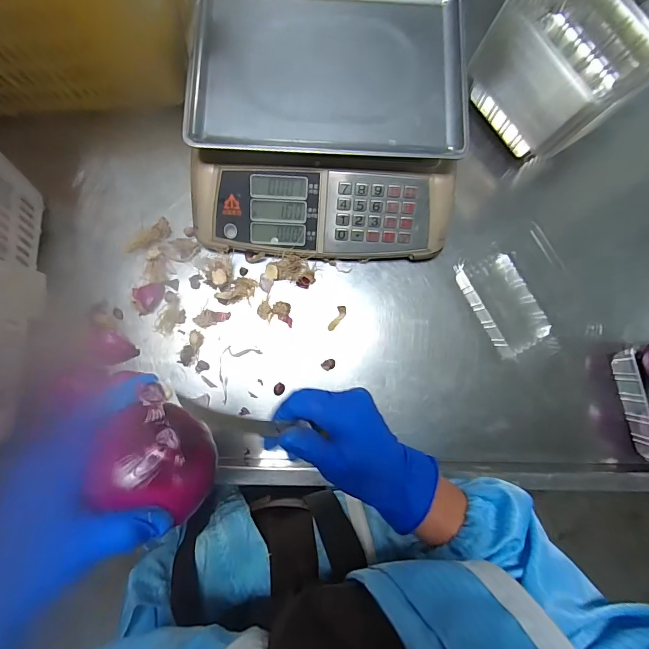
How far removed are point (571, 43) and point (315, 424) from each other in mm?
604

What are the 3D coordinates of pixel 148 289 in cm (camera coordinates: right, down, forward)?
(-24.0, -4.8, 49.5)

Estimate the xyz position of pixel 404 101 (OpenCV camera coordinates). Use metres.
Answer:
(0.097, -0.275, 0.451)

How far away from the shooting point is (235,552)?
35.8 centimetres

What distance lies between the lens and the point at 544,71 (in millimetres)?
457

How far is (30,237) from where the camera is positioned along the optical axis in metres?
0.465

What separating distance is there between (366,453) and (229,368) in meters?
0.257

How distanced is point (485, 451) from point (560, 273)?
0.888ft

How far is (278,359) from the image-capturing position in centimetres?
50.6

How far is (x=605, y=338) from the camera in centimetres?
55.3

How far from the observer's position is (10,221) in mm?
426

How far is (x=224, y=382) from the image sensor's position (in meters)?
0.499

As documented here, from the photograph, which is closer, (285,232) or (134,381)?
(134,381)

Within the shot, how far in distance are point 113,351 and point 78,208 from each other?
0.743 feet

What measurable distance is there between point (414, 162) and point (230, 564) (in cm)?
48.1

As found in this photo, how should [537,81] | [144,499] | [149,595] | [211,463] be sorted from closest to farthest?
[144,499], [211,463], [149,595], [537,81]

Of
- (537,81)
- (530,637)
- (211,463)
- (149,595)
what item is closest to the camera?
(530,637)

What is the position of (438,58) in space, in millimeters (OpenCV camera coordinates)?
(141, -333, 459)

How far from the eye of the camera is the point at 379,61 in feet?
1.482

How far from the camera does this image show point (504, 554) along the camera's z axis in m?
0.283

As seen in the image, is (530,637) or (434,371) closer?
(530,637)

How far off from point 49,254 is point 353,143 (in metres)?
0.452

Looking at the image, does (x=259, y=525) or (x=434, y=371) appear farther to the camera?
(x=434, y=371)
